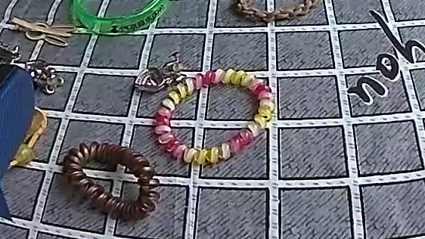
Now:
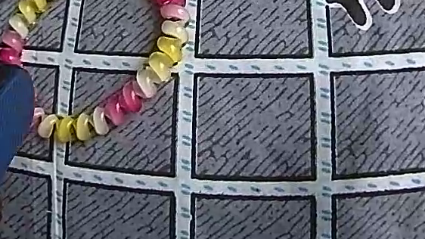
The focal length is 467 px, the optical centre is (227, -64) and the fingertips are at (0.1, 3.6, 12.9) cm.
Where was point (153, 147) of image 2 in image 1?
[255, 164]
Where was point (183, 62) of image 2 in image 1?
[271, 122]
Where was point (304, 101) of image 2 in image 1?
[339, 138]
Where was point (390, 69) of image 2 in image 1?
[384, 122]
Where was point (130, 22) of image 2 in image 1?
[238, 104]
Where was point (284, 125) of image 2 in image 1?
[329, 150]
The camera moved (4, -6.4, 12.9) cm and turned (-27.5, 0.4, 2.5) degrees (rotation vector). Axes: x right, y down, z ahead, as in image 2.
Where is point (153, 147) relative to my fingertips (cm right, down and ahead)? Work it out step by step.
Same point in image 1: (255, 164)
Lens distortion: large, but it mostly cancels out here
Without the rotation = (255, 164) rotated by (27.5, -0.4, -2.5) degrees = (253, -77)
Disparity in y = -77 - 147 = -224 px
Pixels from centre = -77 - (-64) = -13 px
Depth = (focal length * move down - pixels from centre * move ahead) / disparity = (467 * (-6.4) - (-13) * 12.9) / (-224) = (-2988.8 - (-167.7)) / (-224) = -2821.1 / (-224) = 12.6 cm
Right of the camera: about -2.2 cm
Down from the camera: about 6.2 cm
Offset = (right, down, depth) - fingertips = (-2.2, 6.2, 12.6) - (0.1, 3.6, 12.9) = (-2.3, 2.6, -0.3) cm
If I closed now, would that point be between the fingertips? no
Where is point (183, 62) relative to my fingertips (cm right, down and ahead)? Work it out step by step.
Same point in image 1: (271, 122)
Lens distortion: too large to triangulate
Depth: about 14.7 cm
Right of the camera = (x - centre x) * depth / focal length = (183 - 227) * 14.7 / 467 = -1.4 cm
Down from the camera = (y - centre y) * depth / focal length = (62 - (-64)) * 14.7 / 467 = 4.0 cm
Offset = (right, down, depth) - fingertips = (-1.4, 4.0, 14.7) - (0.1, 3.6, 12.9) = (-1.5, 0.4, 1.8) cm
If I closed now, would that point be between the fingertips? no
